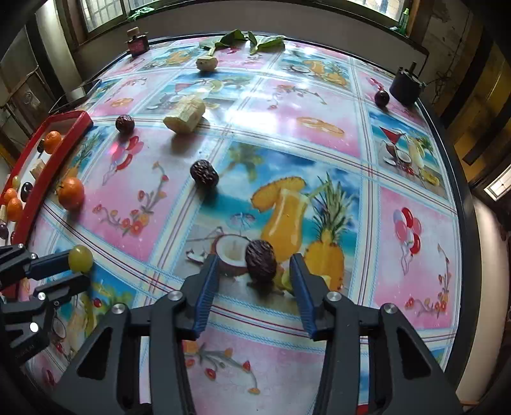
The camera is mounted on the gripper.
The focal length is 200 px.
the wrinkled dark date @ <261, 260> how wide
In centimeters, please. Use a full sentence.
The wrinkled dark date @ <261, 260> has a width of 1.9 centimeters.
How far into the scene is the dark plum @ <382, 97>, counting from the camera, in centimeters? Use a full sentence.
Along the camera's viewing axis, the dark plum @ <382, 97> is 20.6 centimeters out.
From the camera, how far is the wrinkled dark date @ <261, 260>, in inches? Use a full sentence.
Along the camera's viewing axis, the wrinkled dark date @ <261, 260> is 4.6 inches out.
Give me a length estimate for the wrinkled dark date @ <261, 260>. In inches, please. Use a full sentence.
The overall length of the wrinkled dark date @ <261, 260> works out to 1.2 inches.
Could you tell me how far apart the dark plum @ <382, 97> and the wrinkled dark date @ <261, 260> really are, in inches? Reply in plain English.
Straight-line distance, the dark plum @ <382, 97> to the wrinkled dark date @ <261, 260>: 11.1 inches.
